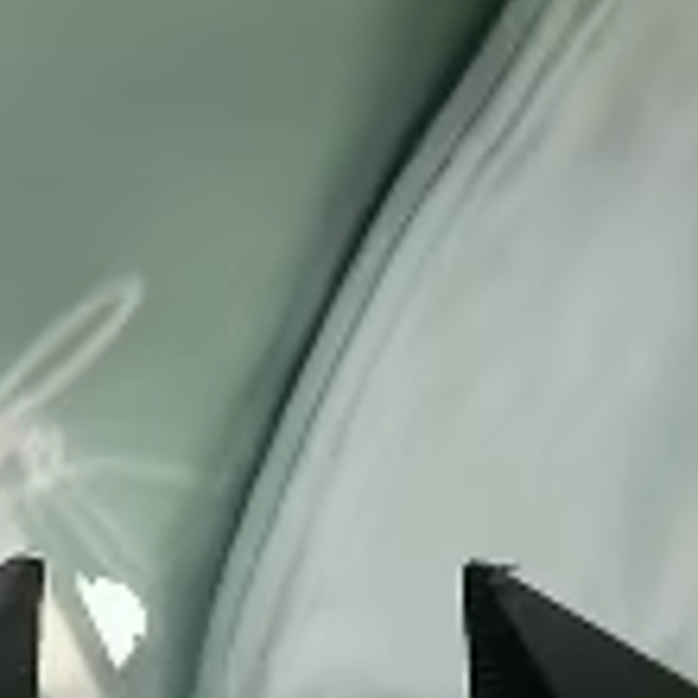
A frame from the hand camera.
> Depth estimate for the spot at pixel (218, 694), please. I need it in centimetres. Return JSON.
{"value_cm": 26.7}
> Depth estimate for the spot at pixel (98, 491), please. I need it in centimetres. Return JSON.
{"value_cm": 22.3}
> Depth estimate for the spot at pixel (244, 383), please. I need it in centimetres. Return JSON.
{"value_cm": 22.9}
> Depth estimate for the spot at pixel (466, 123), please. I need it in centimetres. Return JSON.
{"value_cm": 22.7}
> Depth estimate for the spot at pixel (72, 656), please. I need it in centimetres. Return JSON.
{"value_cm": 24.0}
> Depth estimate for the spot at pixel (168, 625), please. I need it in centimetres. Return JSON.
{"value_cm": 24.9}
